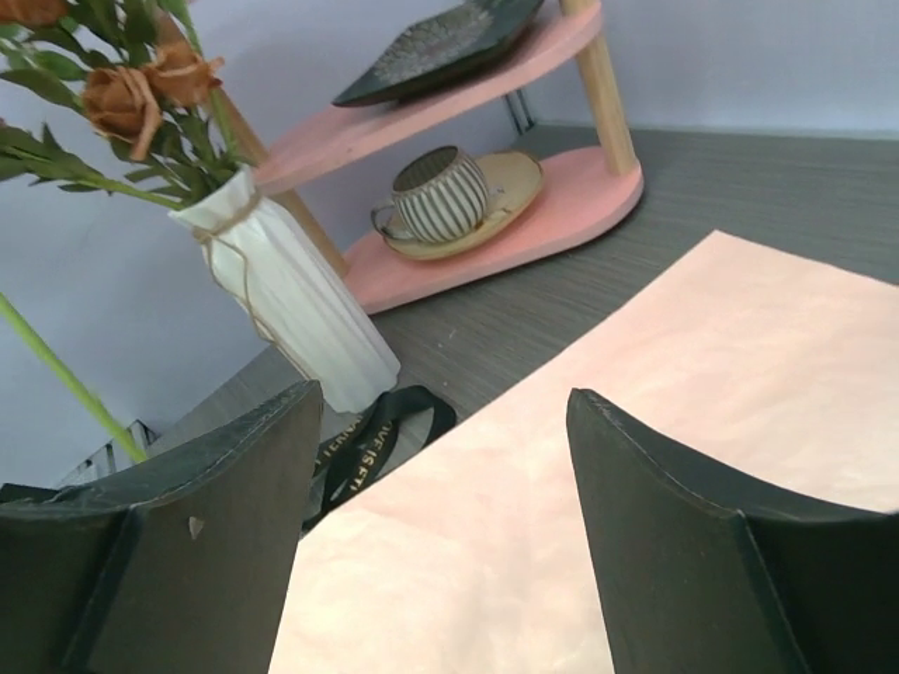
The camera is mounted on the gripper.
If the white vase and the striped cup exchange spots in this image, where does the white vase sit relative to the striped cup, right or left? right
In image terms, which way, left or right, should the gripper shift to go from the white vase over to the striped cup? right
